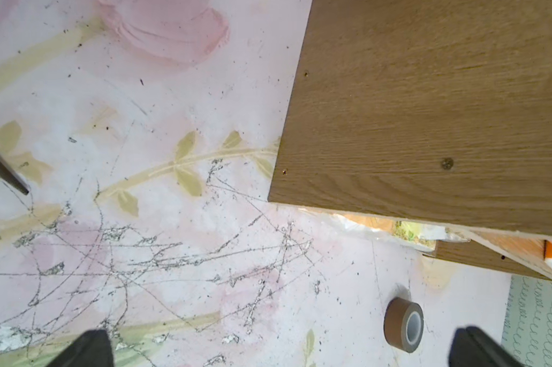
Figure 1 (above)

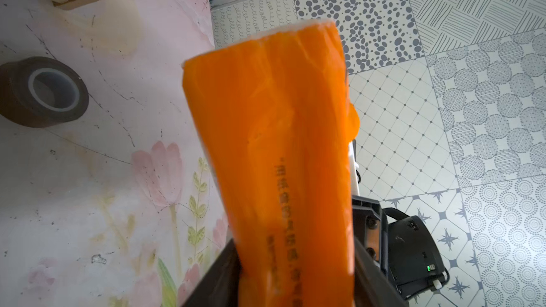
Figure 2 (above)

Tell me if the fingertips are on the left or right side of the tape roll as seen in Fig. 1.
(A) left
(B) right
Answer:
A
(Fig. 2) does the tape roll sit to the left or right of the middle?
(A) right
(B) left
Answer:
B
